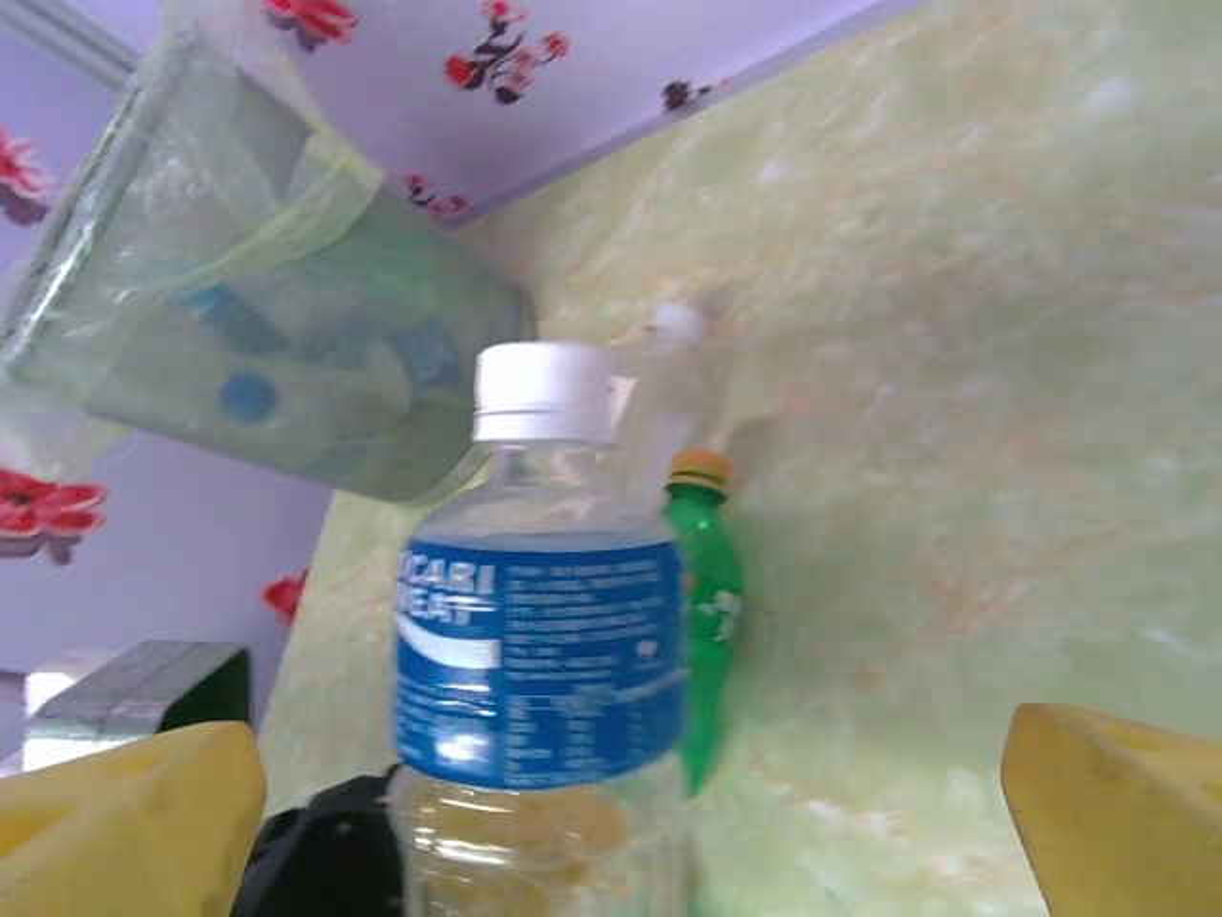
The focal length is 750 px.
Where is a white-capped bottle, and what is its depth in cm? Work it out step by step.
Location: (537, 793)
Edges: (398, 631), (682, 628)
Size in the image = sqrt((682 - 398)**2 + (631 - 628)**2) = 284 px
Real size ~ 5.7 cm
Distance from the camera = focal length * real size / size in the image = 750 * 5.7 / 284 = 15.1 cm
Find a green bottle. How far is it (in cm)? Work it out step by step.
Location: (697, 486)
Edges: (698, 450), (719, 746)
Size in the image = sqrt((719 - 698)**2 + (746 - 450)**2) = 297 px
Real size ~ 14.1 cm
Distance from the camera = focal length * real size / size in the image = 750 * 14.1 / 297 = 35.6 cm
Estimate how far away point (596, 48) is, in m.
0.56
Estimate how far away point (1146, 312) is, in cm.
29.5
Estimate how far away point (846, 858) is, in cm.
29.6
